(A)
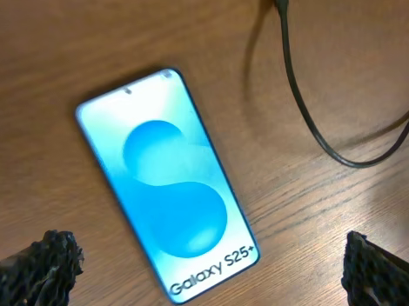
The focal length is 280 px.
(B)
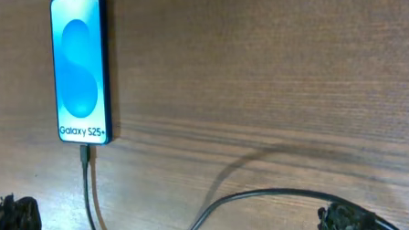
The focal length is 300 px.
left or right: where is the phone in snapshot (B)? left
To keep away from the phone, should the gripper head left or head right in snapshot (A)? right
